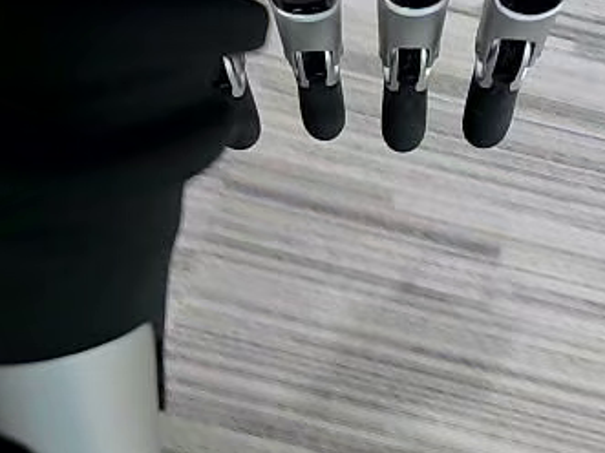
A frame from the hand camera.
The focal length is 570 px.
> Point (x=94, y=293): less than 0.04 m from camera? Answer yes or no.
no
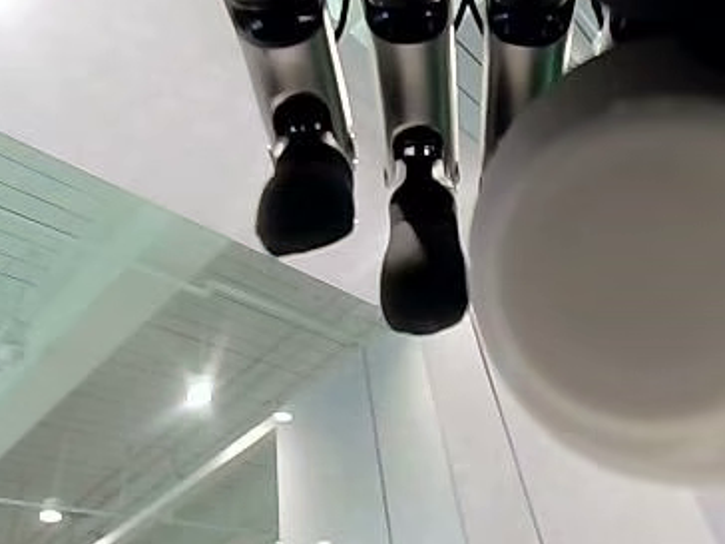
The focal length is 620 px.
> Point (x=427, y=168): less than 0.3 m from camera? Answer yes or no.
yes
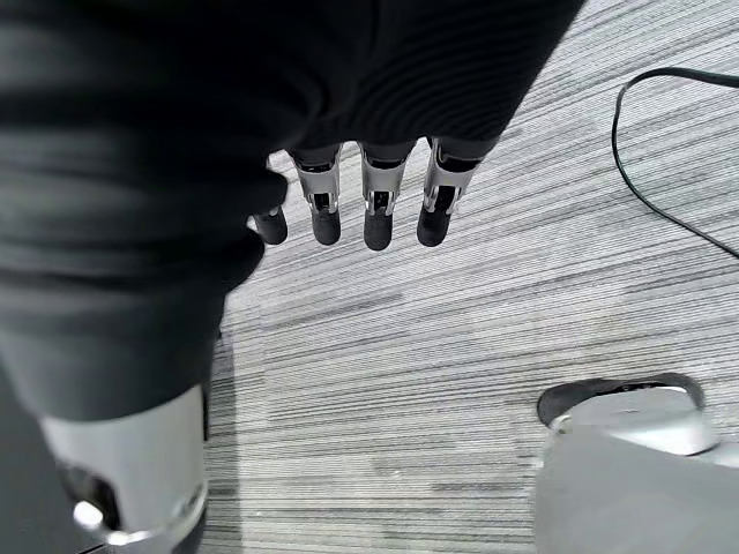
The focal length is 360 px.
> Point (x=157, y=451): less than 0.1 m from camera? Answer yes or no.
yes
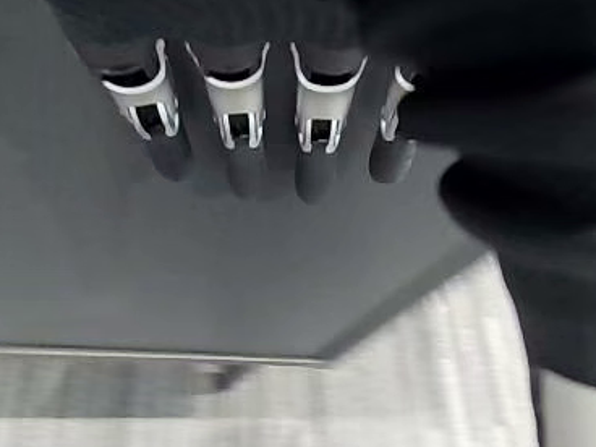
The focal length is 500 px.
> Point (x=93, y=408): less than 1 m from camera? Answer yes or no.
yes
